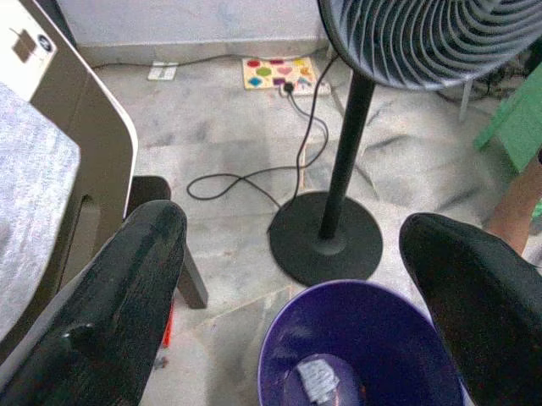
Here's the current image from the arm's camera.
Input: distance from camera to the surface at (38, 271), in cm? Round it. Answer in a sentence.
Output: The distance between the lens and the surface at (38, 271) is 16 cm.
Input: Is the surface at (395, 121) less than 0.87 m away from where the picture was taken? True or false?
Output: false
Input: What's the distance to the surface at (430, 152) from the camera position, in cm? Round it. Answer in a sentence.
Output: The surface at (430, 152) has a depth from the camera of 110 cm.
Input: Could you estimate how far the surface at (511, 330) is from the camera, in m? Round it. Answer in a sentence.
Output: From where the picture was taken, the surface at (511, 330) is about 0.06 m away.
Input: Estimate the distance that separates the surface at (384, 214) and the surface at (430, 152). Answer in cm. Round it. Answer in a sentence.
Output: The vector from the surface at (384, 214) to the surface at (430, 152) has a length of 31 cm.
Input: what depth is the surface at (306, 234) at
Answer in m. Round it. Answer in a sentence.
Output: The surface at (306, 234) has a depth from the camera of 0.89 m.
